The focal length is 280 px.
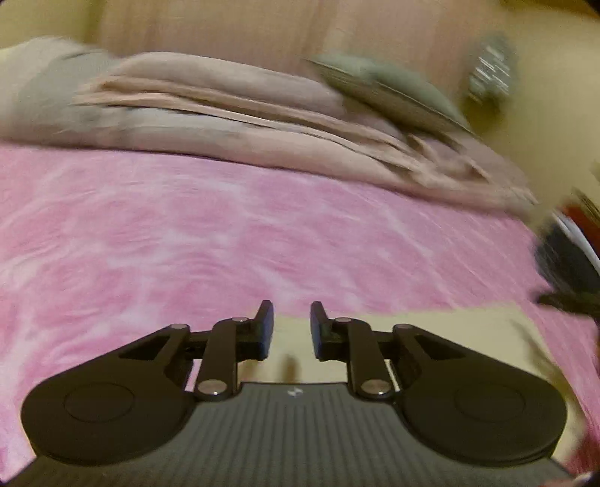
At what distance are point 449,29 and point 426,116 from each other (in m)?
1.566

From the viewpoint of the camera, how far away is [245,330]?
3.78 inches

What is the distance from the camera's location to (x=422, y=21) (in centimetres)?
131.0

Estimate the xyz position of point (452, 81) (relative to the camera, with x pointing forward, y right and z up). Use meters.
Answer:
(1.592, 1.147, 1.155)

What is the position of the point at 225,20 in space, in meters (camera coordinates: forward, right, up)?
(1.186, -0.409, 1.239)

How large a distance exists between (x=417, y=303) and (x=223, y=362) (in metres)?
0.316

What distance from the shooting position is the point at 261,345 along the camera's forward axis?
9.0 centimetres

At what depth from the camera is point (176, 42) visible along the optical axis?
1196 mm

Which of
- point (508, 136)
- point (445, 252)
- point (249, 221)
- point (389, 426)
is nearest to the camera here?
point (389, 426)

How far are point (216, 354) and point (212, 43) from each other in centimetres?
171.7

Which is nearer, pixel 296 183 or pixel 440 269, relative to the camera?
pixel 440 269

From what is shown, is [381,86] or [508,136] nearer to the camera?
[381,86]

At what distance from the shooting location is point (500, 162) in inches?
31.52

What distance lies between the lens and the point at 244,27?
1.242 meters

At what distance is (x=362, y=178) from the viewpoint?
23.64 inches

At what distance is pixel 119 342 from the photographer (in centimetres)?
17.8

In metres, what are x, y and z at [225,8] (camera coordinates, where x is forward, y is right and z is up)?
(1.137, -0.408, 1.299)

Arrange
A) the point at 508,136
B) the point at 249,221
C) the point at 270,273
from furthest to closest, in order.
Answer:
the point at 508,136 > the point at 249,221 > the point at 270,273

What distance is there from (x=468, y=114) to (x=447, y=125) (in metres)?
1.652

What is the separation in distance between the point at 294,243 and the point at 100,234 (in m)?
0.249

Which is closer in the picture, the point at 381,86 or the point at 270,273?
the point at 270,273

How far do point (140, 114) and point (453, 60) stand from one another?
2075 millimetres

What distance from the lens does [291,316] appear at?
26.0cm
